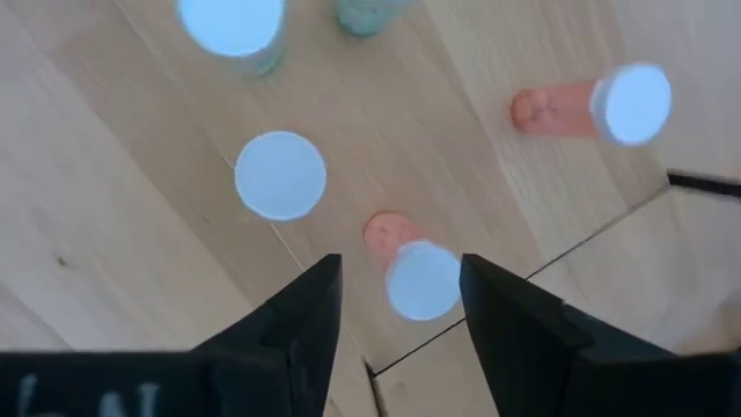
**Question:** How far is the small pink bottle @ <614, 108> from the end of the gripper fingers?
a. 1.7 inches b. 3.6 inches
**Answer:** b

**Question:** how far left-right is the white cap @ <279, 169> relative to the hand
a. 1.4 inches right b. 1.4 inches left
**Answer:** b

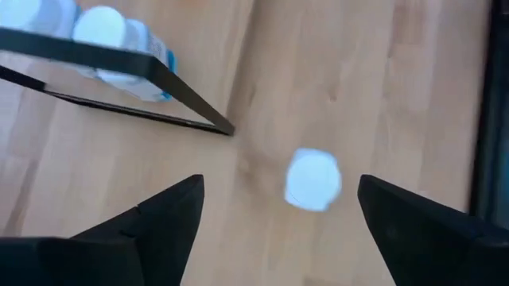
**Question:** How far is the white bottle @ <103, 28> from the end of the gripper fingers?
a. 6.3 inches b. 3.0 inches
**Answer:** a

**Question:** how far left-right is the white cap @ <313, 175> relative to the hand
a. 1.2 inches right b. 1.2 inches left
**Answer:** a

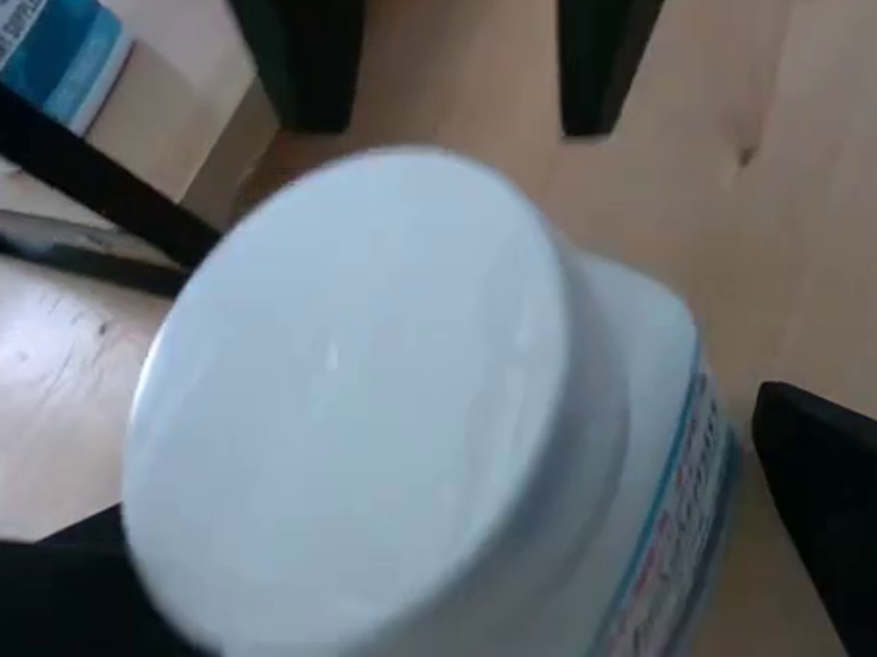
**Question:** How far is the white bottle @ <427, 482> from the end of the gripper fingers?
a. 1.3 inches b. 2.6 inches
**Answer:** b

